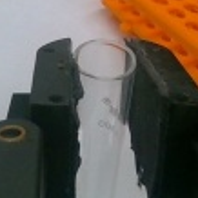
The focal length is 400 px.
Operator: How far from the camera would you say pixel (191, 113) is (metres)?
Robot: 0.080 m
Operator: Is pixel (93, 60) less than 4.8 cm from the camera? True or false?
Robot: false
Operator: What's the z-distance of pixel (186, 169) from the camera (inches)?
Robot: 3.4 in
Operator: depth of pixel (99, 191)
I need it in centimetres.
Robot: 12.0 cm
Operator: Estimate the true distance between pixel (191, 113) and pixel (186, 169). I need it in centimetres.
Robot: 1.3 cm
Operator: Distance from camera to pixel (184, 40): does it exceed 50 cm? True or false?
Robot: false
